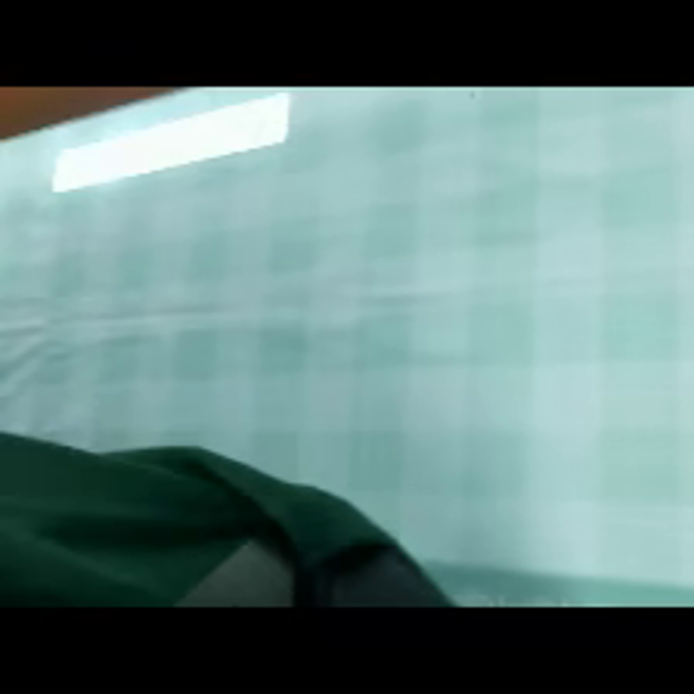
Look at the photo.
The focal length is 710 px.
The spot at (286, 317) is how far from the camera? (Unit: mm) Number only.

511

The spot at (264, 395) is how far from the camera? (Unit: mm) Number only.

507

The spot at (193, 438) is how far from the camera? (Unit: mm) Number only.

529

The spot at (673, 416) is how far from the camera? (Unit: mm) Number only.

378

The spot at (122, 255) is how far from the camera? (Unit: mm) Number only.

600

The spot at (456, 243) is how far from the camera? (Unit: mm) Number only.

460

